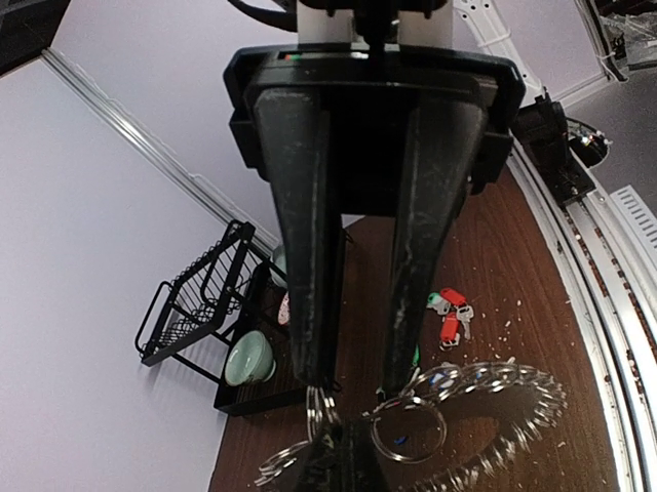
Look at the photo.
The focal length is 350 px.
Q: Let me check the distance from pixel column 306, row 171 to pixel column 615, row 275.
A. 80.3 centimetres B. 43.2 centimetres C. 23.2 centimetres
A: B.
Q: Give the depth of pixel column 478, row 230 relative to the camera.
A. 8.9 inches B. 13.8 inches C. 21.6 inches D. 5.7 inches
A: C.
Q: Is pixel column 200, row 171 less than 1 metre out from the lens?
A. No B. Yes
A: B.
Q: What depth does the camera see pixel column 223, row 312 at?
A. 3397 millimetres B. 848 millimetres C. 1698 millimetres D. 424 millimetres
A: D.
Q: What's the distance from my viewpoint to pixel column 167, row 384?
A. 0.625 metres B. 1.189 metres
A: A.
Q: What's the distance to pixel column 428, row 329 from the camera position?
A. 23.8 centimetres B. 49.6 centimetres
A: B.
